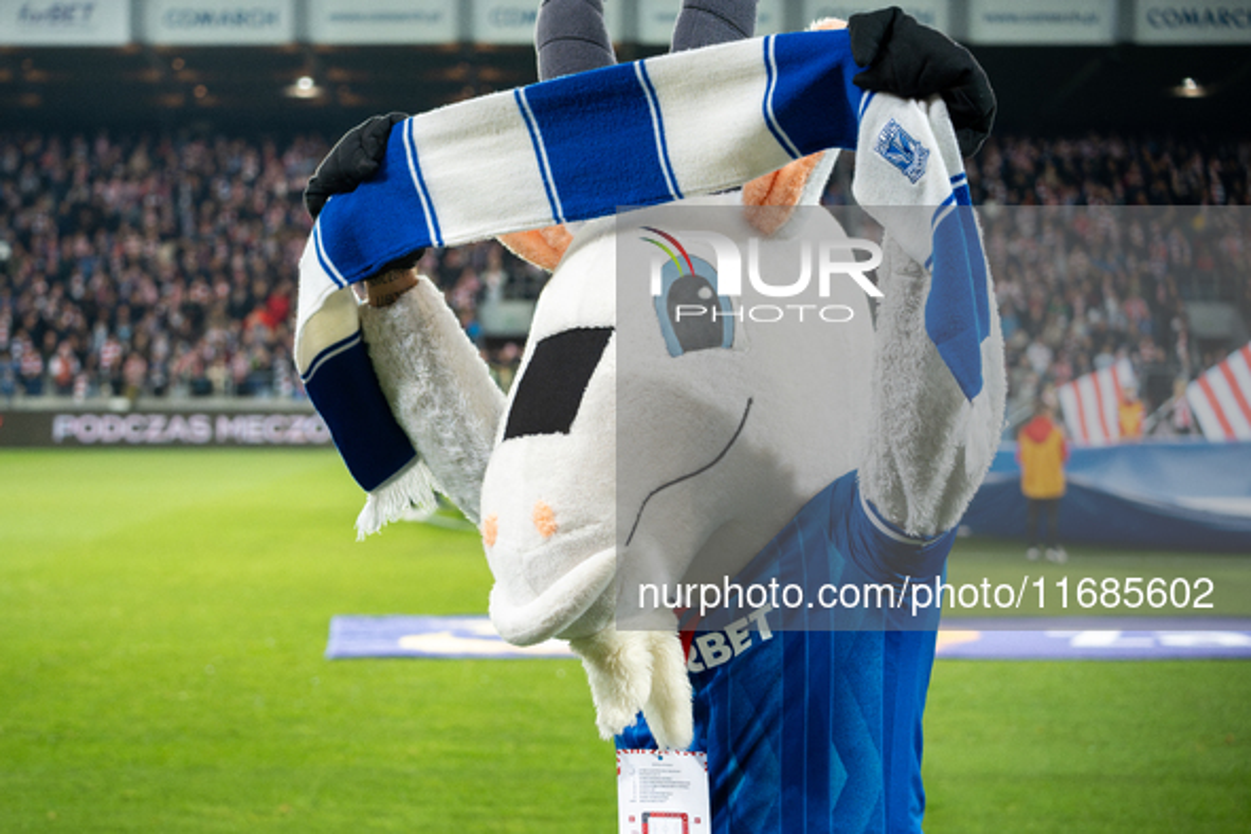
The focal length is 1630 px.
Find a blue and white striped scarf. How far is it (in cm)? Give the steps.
Position in the image: (583, 183)
Edges: (303, 291), (919, 106)
Span in the image = √((919 − 303)² + (291 − 106)²) = 643 px
True span ≈ 75.0 cm
Distance from the camera = focal length × true span / span in the image = 1630 × 75.0 / 643 = 190.1 cm
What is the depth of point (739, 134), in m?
1.81
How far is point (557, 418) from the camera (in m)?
1.91
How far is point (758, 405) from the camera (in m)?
1.92
